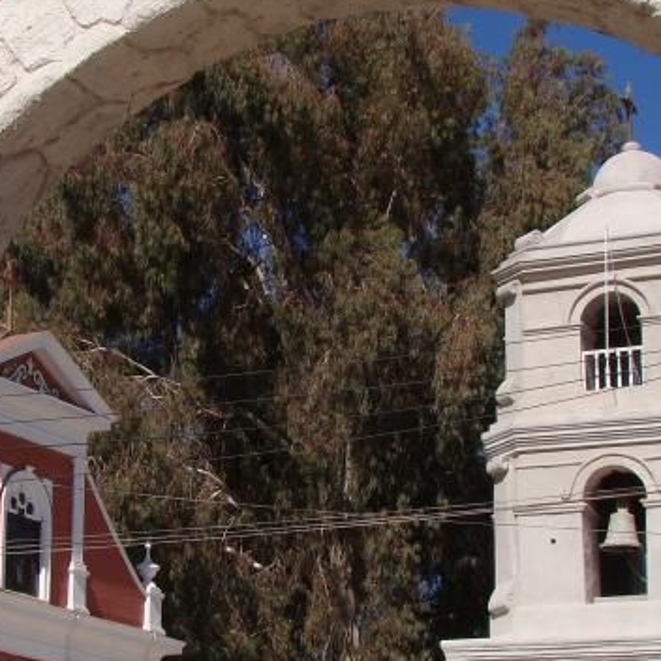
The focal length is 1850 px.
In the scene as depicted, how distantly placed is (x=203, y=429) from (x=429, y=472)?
126 inches

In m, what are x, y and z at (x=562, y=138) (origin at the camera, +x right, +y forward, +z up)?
(3.54, 28.55, 2.94)

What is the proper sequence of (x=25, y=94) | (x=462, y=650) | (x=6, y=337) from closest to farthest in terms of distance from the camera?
1. (x=25, y=94)
2. (x=462, y=650)
3. (x=6, y=337)

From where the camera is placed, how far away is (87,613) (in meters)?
22.8

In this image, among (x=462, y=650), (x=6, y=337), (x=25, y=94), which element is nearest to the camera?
(x=25, y=94)

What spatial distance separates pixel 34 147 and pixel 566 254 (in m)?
16.4

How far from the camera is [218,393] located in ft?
87.7

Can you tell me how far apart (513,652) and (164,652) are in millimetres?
5933

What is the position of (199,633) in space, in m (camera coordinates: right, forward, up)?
(-1.77, 24.91, -4.11)

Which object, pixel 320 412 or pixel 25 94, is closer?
pixel 25 94

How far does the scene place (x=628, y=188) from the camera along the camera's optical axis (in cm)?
2235

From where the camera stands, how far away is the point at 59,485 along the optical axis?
76.6 ft

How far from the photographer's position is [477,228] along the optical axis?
89.4 ft

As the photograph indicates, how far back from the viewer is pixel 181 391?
2567 centimetres

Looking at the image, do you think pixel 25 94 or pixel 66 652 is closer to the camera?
pixel 25 94

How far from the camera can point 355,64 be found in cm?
2765

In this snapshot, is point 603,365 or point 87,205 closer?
point 603,365

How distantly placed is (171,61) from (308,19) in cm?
40

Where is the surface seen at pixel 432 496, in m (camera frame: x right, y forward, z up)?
(1.43, 25.82, -2.32)

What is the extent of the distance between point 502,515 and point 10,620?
5889mm

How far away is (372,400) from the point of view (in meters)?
25.2

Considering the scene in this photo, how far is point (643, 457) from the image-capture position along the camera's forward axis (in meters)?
20.1

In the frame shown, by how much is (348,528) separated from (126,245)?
5.48 m
